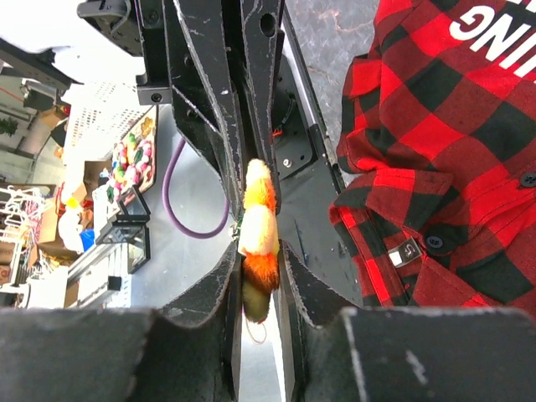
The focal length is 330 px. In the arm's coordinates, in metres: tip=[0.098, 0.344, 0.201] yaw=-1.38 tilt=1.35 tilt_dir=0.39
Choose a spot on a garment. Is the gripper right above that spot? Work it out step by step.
Garment: pixel (438, 138)
Spot straight below the gripper: (410, 289)
Gap right in the picture ≈ 0.050 m
Gap up in the picture ≈ 0.119 m
Picture right, in the arm's axes = (cos(yaw), sin(yaw)) = (cos(-1.38), sin(-1.38)) = (0.190, -0.982)
Picture up, in the arm's axes = (-sin(yaw), cos(yaw)) = (0.982, 0.190)
Move = gap right × picture right + gap up × picture up = 0.050 × (0.190, -0.982) + 0.119 × (0.982, 0.190) = (0.126, -0.026) m
New position = tip + move = (0.098, 0.344) + (0.126, -0.026) = (0.224, 0.318) m
Distance to move = √(0.126² + (-0.026)²) = 0.129 m
Lined up (within 0.02 m)? 0.129 ≥ 0.02, so no
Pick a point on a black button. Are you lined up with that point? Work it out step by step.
Black button: pixel (529, 177)
Spot straight below the gripper: (410, 289)
Gap right in the picture ≈ 0.100 m
Gap up in the picture ≈ 0.067 m
Picture right, in the arm's axes = (cos(yaw), sin(yaw)) = (cos(-1.38), sin(-1.38)) = (0.190, -0.982)
Picture up, in the arm's axes = (-sin(yaw), cos(yaw)) = (0.982, 0.190)
Move = gap right × picture right + gap up × picture up = 0.100 × (0.190, -0.982) + 0.067 × (0.982, 0.190) = (0.085, -0.085) m
New position = tip + move = (0.098, 0.344) + (0.085, -0.085) = (0.183, 0.259) m
Distance to move = √(0.085² + (-0.085)²) = 0.120 m
Lined up (within 0.02 m)? 0.120 ≥ 0.02, so no
